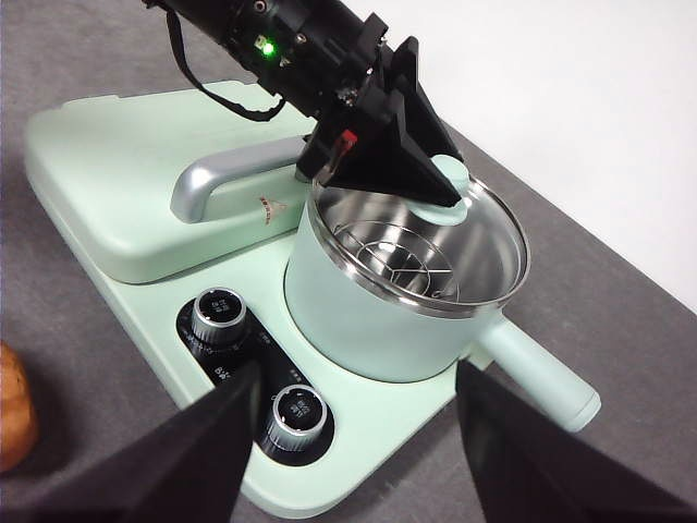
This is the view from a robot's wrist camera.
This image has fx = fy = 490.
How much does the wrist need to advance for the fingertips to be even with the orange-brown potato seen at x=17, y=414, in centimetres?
11.6 centimetres

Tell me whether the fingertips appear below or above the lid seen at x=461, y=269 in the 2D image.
below

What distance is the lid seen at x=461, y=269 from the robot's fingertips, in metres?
0.266 metres

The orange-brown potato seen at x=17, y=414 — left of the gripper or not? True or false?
true

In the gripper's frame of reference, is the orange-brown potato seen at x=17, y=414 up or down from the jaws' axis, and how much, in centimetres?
10.4 centimetres down

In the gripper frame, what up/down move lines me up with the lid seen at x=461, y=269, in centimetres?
7.1 centimetres down

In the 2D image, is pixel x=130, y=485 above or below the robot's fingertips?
below

